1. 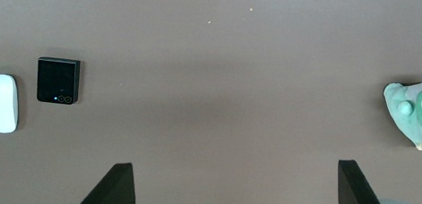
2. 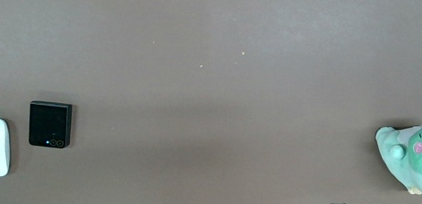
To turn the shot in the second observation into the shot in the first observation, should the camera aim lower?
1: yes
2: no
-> 1
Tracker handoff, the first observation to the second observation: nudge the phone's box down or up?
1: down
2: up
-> 1
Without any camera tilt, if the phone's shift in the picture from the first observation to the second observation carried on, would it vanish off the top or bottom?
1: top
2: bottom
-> 2
